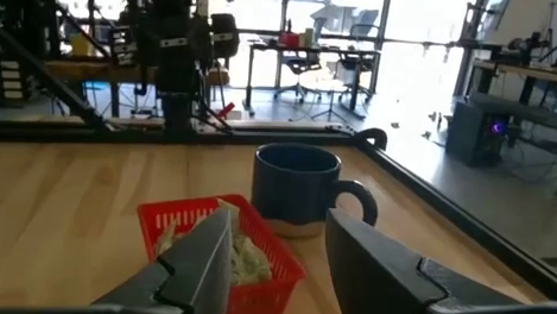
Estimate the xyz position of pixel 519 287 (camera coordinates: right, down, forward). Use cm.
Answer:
(24.5, 13.3, 40.8)

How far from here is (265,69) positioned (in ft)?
14.427

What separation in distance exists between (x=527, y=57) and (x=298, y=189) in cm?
384.7

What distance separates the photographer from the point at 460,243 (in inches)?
18.95

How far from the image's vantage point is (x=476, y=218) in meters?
0.512

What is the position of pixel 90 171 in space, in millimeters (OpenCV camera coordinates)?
(-287, 23, 573)

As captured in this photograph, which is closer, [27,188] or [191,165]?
[27,188]

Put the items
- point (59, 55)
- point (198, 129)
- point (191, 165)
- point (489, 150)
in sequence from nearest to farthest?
point (191, 165)
point (198, 129)
point (59, 55)
point (489, 150)

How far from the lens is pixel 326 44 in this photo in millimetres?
4516

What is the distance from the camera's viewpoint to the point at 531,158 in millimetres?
3424

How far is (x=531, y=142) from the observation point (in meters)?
3.286

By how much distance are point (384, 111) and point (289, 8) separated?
5.140ft

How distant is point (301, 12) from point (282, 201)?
4301 millimetres

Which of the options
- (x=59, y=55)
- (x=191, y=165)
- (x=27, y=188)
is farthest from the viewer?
(x=59, y=55)

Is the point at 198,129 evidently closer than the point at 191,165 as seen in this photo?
No

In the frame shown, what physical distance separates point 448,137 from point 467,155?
0.290 m

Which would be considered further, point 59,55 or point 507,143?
point 507,143

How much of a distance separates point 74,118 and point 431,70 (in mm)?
4684

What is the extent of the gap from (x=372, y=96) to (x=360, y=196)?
461.0 cm

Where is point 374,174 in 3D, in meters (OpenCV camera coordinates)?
(0.164, 0.030, 0.678)

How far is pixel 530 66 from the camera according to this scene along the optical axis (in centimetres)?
333.8

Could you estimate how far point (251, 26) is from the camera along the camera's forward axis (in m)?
4.338

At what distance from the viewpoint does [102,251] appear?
38.8 cm
